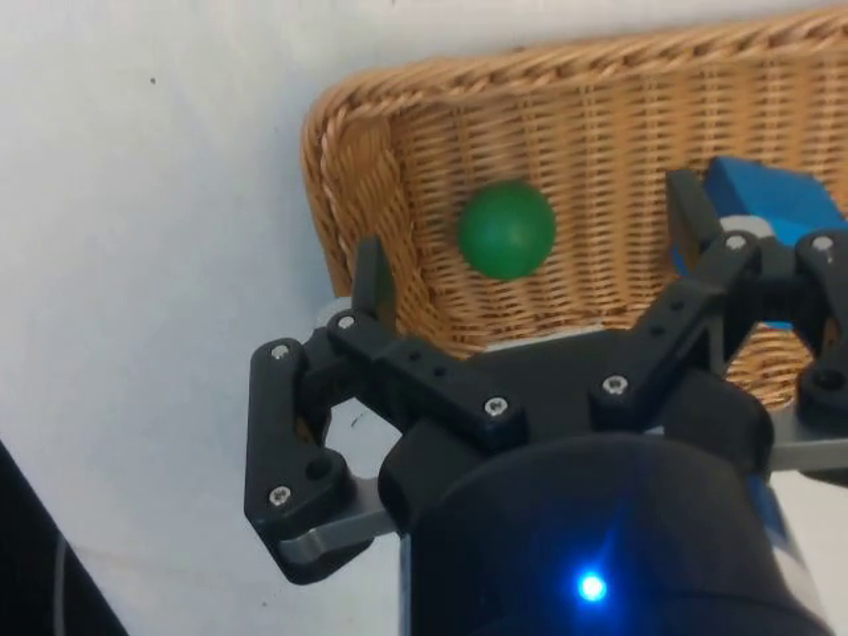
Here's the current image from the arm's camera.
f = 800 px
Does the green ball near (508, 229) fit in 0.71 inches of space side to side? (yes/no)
no
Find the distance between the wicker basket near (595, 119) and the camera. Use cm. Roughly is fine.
Looks like 35 centimeters.
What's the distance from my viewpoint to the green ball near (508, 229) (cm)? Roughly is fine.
I'd estimate 35 centimeters.
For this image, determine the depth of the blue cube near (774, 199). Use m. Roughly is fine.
Approximately 0.33 meters.
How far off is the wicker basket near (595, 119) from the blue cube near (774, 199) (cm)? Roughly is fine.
It's about 8 centimeters.
